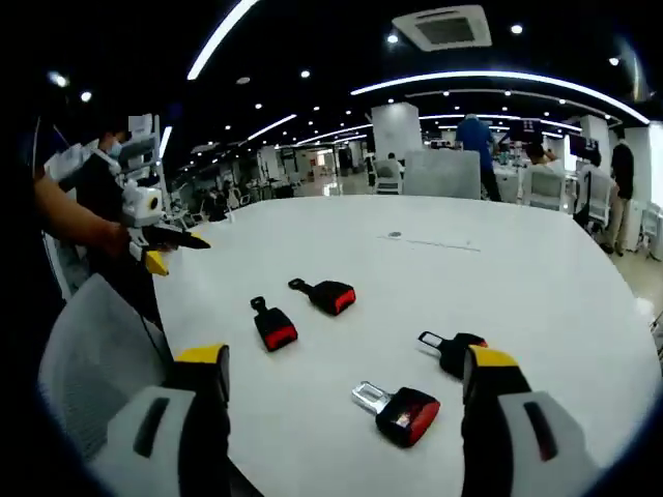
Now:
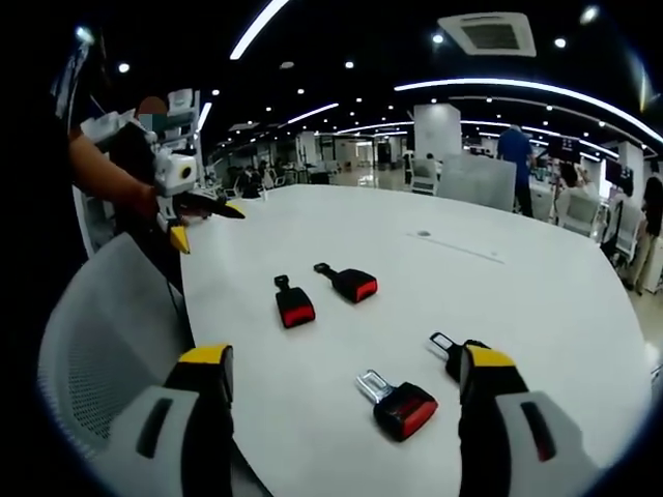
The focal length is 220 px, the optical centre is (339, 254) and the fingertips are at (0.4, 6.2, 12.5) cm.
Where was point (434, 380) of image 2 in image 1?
[430, 379]
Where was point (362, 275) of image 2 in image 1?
[338, 286]
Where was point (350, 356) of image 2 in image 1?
[340, 370]
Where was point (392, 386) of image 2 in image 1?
[389, 394]
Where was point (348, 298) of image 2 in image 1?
[328, 311]
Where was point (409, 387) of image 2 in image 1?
[407, 392]
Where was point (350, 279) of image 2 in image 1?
[327, 291]
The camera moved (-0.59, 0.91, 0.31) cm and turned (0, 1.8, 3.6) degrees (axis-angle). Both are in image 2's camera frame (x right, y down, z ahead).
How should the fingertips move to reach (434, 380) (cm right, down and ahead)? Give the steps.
Match in image 1: (430, 379)
Lens distortion: too large to triangulate
Estimated depth ≈ 19.7 cm
Right of the camera ≈ 10.5 cm
Down from the camera ≈ 13.9 cm
From the fingertips = (right, down, depth) - fingertips = (10.5, 13.9, 19.7) - (0.4, 6.2, 12.5) = (10.1, 7.7, 7.2) cm
If I closed now, would that point be between the fingertips? no
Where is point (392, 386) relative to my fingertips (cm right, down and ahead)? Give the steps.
Match in image 1: (389, 394)
Lens distortion: too large to triangulate
Estimated depth ≈ 19.2 cm
Right of the camera ≈ 5.4 cm
Down from the camera ≈ 13.6 cm
From the fingertips = (right, down, depth) - fingertips = (5.4, 13.6, 19.2) - (0.4, 6.2, 12.5) = (5.0, 7.4, 6.7) cm
If I closed now, would that point be between the fingertips? no
